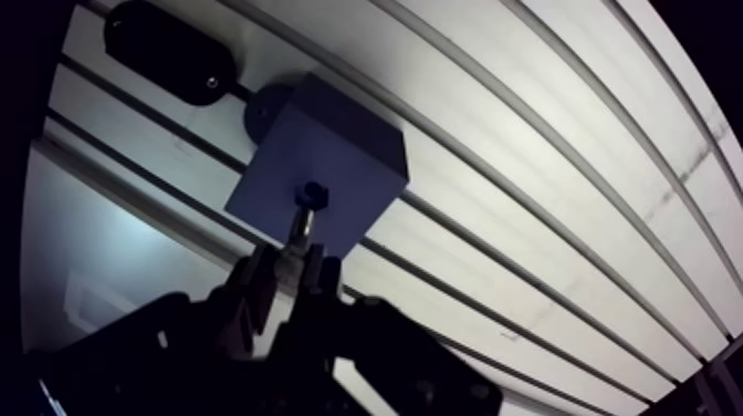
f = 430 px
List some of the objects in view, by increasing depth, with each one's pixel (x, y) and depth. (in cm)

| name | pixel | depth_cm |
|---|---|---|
| blue box | [321, 135] | 20.5 |
| black oblong plate | [144, 38] | 22.9 |
| dark blue round disc | [263, 107] | 25.8 |

